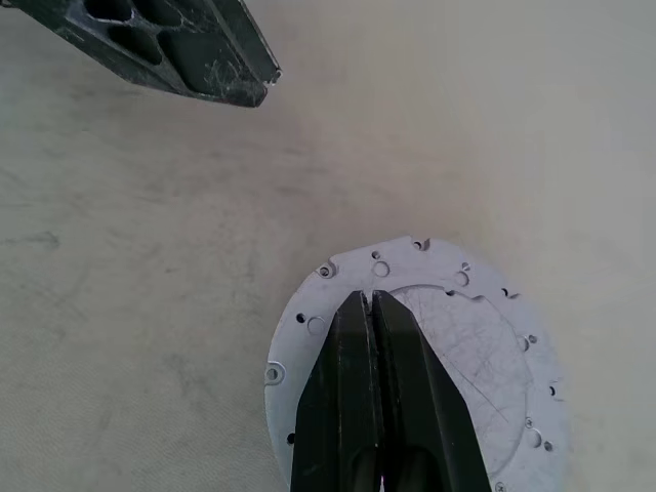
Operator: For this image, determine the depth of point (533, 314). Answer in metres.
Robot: approx. 0.115 metres
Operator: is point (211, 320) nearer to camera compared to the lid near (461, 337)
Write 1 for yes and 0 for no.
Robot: 0
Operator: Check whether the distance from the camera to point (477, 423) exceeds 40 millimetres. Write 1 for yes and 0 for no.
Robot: 1
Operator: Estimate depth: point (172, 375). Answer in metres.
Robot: approx. 0.126 metres
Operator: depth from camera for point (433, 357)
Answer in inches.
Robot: approx. 3.0 inches
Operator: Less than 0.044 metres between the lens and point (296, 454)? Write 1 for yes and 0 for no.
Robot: 0
